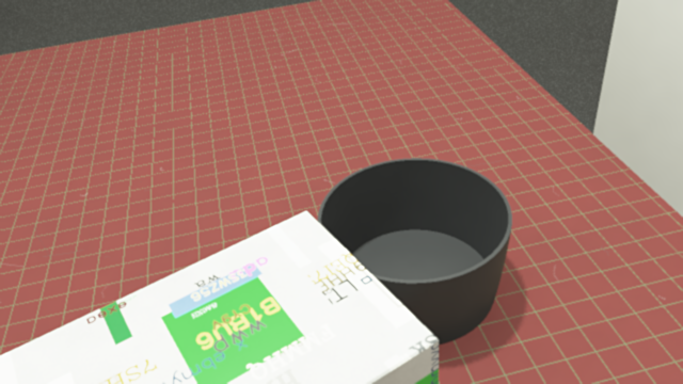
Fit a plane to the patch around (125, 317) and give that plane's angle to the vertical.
90°
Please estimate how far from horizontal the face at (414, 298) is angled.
86°
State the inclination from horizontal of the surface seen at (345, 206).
86°
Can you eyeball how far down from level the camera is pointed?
37°
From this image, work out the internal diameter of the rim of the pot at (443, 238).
110 mm
